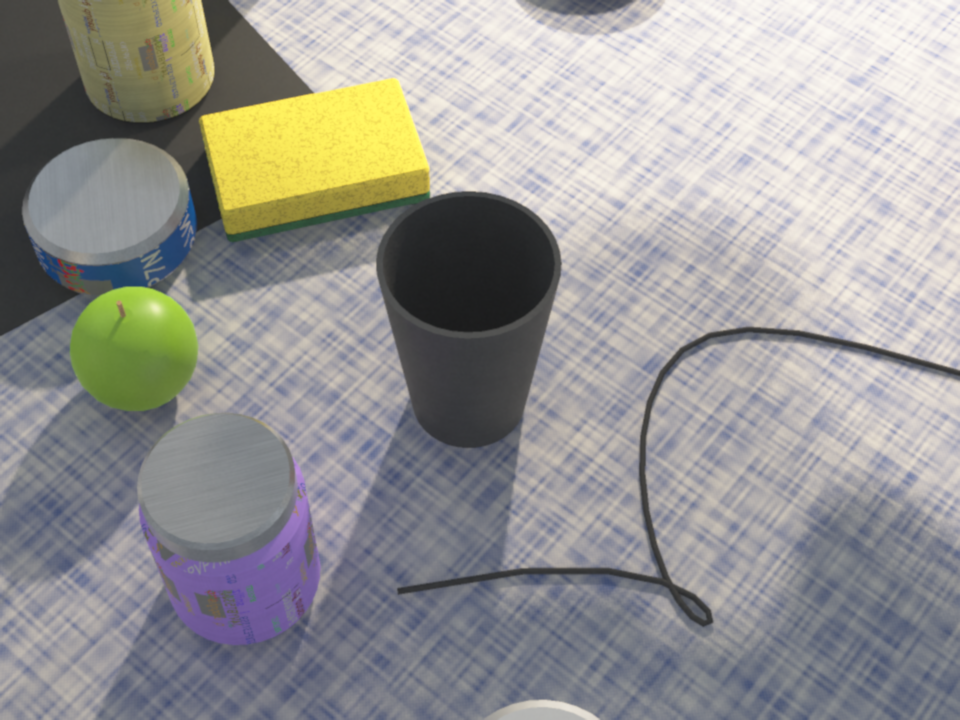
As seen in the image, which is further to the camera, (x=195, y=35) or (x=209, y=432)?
(x=195, y=35)

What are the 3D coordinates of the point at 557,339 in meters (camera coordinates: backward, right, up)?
(-0.740, 0.040, 0.010)

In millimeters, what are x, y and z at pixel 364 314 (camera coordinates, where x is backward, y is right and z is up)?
(-748, -60, 23)

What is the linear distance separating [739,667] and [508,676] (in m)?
0.103

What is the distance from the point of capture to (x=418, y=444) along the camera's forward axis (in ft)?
2.311

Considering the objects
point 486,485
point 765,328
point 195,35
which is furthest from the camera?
point 195,35

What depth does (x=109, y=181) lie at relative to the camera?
0.750 metres

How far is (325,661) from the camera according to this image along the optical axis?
0.642 metres

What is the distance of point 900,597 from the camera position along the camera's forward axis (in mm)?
661

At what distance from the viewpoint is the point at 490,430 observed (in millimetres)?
690

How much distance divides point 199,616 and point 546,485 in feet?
0.575

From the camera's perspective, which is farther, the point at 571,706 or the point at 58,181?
the point at 58,181

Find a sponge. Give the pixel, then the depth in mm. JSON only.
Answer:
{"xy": [314, 159], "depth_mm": 771}

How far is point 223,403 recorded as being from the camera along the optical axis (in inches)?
28.22

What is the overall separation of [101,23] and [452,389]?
0.284 meters

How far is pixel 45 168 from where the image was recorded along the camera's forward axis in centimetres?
75.4

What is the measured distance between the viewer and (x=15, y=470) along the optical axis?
0.695 meters

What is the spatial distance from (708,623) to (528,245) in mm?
188
